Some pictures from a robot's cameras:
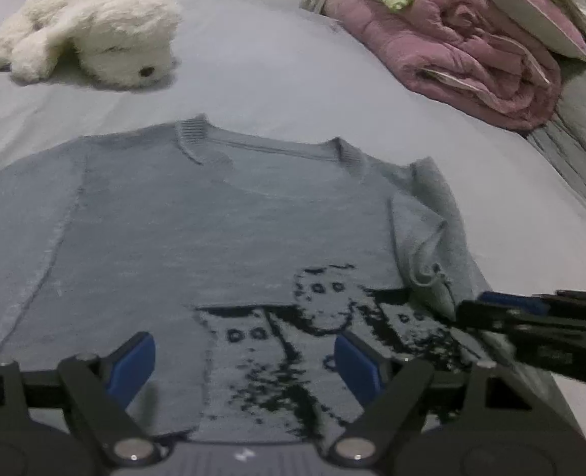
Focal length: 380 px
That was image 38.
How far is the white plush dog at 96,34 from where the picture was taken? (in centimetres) ~32.9 centimetres
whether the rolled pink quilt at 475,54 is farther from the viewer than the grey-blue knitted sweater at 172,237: Yes
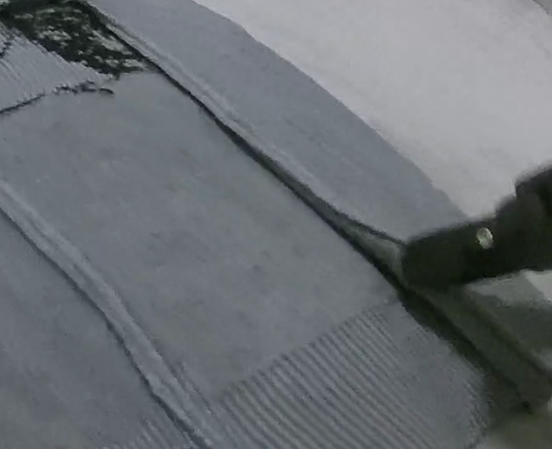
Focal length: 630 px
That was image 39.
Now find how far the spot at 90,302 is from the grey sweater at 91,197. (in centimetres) ~5.1 centimetres
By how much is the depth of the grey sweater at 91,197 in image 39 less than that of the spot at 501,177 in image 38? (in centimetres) 35.1 centimetres
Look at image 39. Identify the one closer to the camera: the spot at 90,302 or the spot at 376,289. The spot at 90,302
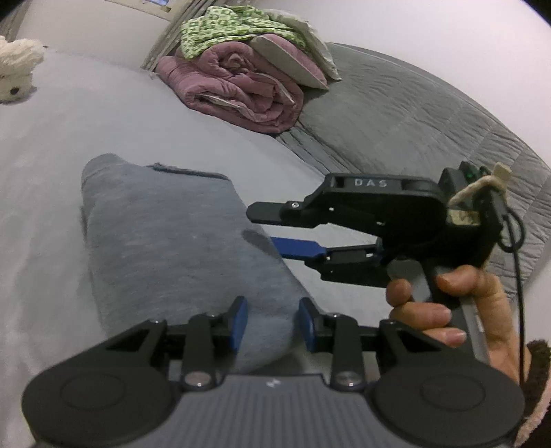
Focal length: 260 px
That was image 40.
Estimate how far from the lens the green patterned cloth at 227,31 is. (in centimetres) ~70.3 centimetres
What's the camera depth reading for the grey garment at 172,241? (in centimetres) ~15.9 centimetres
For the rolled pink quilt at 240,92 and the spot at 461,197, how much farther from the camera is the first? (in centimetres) ~66.9 centimetres
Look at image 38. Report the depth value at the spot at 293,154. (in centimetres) ~37.0 centimetres
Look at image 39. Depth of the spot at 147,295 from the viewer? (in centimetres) ~19.5 centimetres
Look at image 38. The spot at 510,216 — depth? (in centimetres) ~47.0 centimetres
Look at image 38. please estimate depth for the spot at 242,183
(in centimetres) ~30.9 centimetres
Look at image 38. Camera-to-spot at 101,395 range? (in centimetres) ~6.8 centimetres
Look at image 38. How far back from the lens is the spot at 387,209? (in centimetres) ~35.4 centimetres
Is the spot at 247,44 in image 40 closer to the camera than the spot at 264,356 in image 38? No
